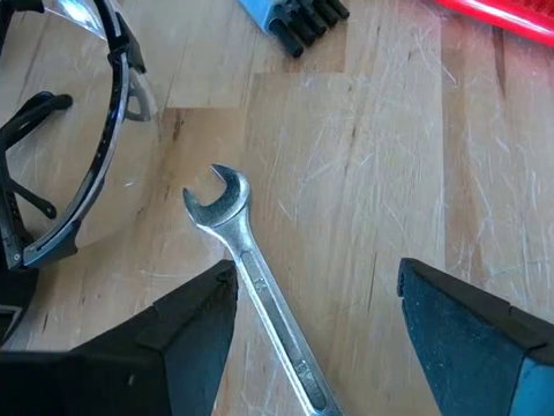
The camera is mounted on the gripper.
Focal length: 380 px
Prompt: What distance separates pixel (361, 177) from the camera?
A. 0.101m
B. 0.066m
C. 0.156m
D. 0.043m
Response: C.

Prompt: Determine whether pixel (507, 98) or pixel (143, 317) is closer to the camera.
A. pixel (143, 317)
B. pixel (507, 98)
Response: A.

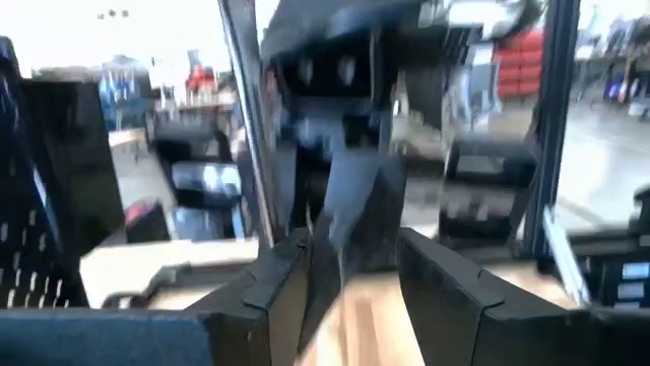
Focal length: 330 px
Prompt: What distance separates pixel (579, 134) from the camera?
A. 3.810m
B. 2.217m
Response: A.

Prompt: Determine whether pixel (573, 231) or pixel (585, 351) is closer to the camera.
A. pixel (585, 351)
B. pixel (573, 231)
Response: A.

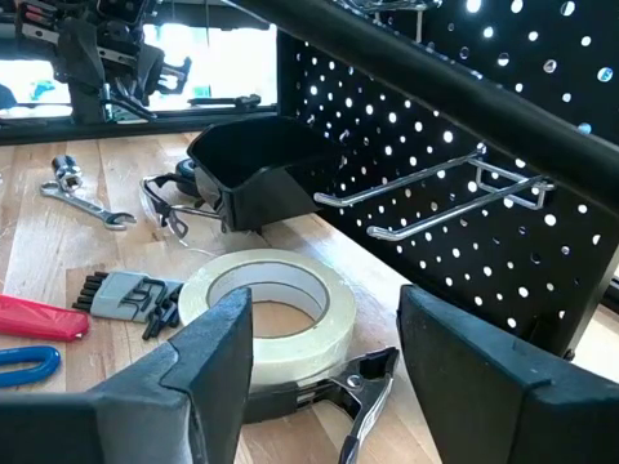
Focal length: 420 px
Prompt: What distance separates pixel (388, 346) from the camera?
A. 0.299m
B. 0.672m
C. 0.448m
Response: A.

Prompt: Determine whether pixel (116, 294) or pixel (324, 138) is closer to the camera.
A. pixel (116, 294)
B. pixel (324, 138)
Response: A.

